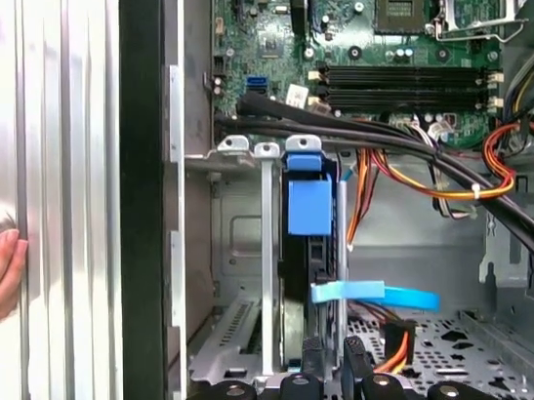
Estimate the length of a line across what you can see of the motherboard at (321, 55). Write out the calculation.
Actual size ≈ 24.3 cm
Endpoints: (214, 55), (499, 55)
Size in the image = 499 − 214 = 285 px
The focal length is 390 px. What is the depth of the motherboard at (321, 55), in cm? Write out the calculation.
Distance = focal length × actual size ÷ size in the image = 390 × 24.3 ÷ 285 = 33.3 cm
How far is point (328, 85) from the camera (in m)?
0.321
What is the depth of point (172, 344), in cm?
18.0
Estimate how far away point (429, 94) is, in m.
0.323
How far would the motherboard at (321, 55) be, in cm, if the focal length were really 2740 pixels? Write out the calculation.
Distance = focal length × actual size ÷ size in the image = 2740 × 24.3 ÷ 285 = 233.6 cm
